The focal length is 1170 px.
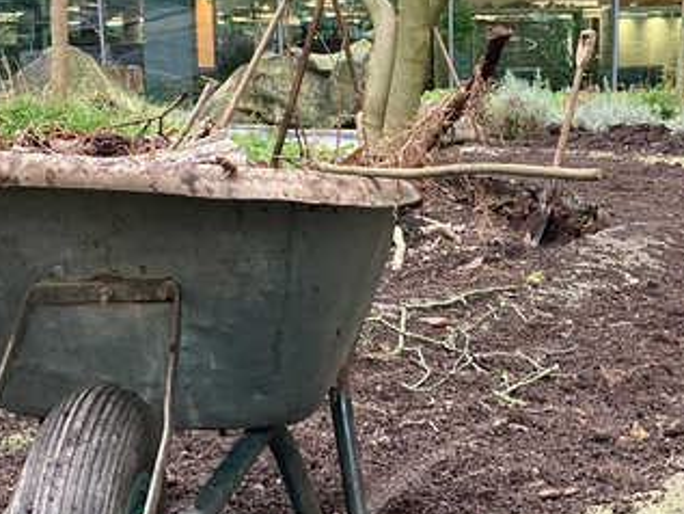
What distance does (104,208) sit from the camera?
5.80ft

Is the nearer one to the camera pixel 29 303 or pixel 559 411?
pixel 29 303

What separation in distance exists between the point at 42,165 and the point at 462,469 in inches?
66.5

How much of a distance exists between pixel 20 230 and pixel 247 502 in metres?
1.40

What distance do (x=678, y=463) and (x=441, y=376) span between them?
111cm

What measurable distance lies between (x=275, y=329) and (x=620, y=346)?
252cm

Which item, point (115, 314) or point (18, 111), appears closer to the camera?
point (115, 314)

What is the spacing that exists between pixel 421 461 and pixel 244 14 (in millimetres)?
15436

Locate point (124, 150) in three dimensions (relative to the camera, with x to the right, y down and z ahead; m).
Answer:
(-0.38, -0.18, 2.10)

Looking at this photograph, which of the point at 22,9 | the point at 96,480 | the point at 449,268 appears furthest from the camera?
the point at 22,9

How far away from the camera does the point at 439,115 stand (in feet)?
21.0

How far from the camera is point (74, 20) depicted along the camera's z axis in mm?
18038

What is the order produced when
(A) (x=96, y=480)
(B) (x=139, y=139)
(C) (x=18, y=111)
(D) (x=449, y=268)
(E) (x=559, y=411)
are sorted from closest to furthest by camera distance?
(A) (x=96, y=480), (B) (x=139, y=139), (E) (x=559, y=411), (D) (x=449, y=268), (C) (x=18, y=111)

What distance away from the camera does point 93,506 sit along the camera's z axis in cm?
164

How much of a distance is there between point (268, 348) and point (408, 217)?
4.12 m

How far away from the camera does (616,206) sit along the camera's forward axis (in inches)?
268

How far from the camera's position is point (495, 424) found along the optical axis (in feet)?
11.1

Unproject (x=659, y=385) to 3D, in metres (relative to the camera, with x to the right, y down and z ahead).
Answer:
(1.03, 0.41, 3.69)

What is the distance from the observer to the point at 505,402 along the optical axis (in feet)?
11.7

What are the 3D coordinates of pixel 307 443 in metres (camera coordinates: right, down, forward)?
(-0.10, 0.53, 3.32)

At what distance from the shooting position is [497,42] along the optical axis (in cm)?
647

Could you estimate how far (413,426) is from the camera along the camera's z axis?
11.2ft

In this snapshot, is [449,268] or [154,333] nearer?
[154,333]
